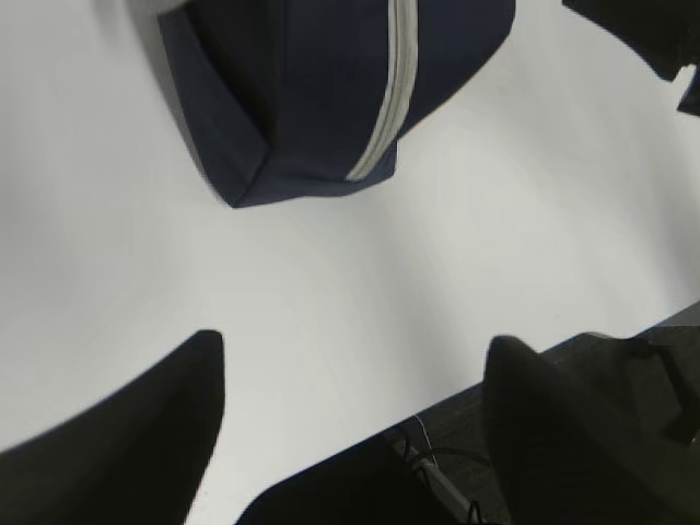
Let me know how far beyond pixel [679, 490] pixel [236, 486] sits along the viewing direction. Reply in plain English. -> Pixel [236, 486] sits 30.2 cm further back.
What is the direct line distance between pixel [451, 124] and pixel [569, 339]? Reply in plain English. -> They're about 20.9 cm apart.
Give an estimate of the distance between pixel [520, 126] and pixel [643, 160]. Reply in plain English. -> Looks like 13.4 cm.
Measure pixel [679, 490] to pixel [568, 322], straight line. Reply in plain English. -> Approximately 42.7 cm.
Is the gap between the camera and pixel [569, 339] smaller than 30 cm? -> no
please estimate depth for pixel [643, 160]
Reply in plain English. -> About 50.8 cm from the camera.
What's the depth to pixel [520, 126]? Reply in plain English. -> I'd estimate 47.2 cm.
